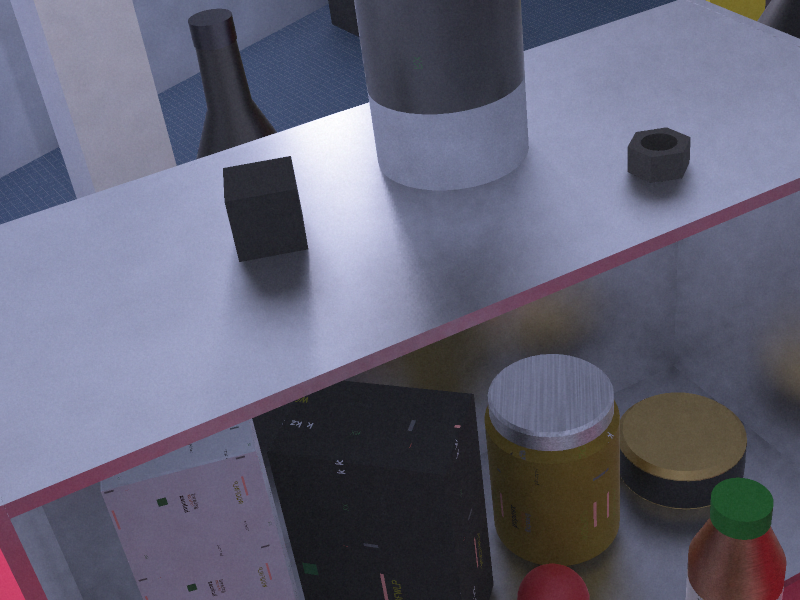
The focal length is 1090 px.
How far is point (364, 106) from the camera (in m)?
0.604
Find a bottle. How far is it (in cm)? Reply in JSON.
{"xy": [737, 547], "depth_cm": 54.7}
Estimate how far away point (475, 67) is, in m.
0.485
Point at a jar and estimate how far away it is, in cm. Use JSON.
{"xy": [554, 459], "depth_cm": 63.7}
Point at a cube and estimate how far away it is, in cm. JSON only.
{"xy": [264, 208], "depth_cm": 47.6}
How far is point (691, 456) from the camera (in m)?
0.713
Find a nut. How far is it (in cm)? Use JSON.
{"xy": [658, 155], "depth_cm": 49.5}
